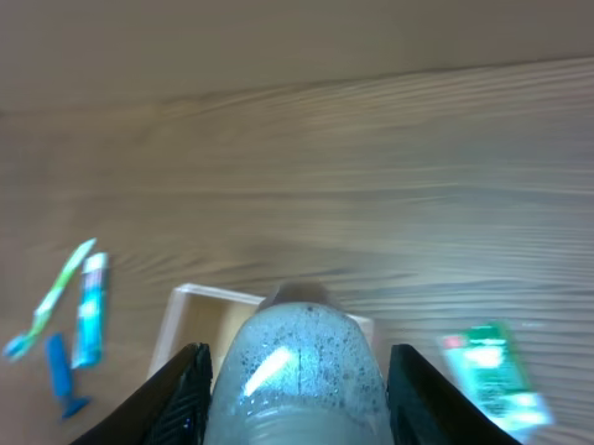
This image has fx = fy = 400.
| estimated depth of the spot at pixel column 241, row 229 | 51.3cm |
| depth reading for the spot at pixel column 350, row 245 | 45.7cm |
| the spot at pixel column 32, row 192 distance to camera | 68.0cm |
